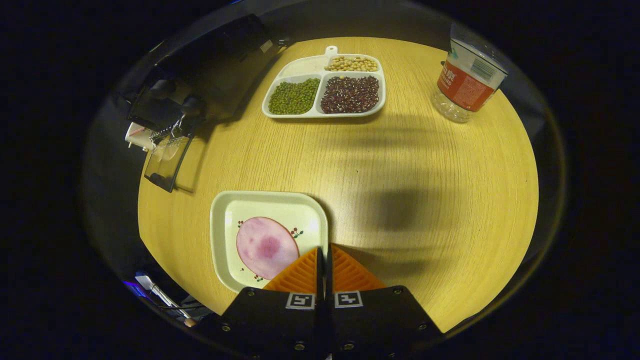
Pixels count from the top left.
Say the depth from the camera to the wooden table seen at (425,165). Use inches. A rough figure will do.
5 in

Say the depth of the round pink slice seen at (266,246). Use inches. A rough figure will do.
6 in

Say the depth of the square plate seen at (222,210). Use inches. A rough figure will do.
7 in

